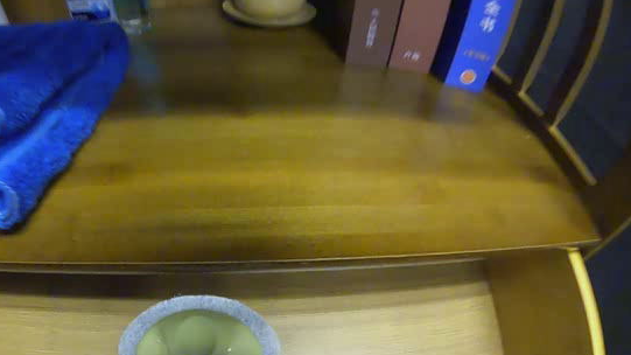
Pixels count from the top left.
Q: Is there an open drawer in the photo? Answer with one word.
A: Yes
Q: Distance of the spot at 287,166 relative to the spot at 118,161 in mm? Leave out the unit.
A: 95
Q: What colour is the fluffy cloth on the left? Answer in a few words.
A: Bright blue
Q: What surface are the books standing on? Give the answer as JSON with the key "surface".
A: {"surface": "wooden desktop"}
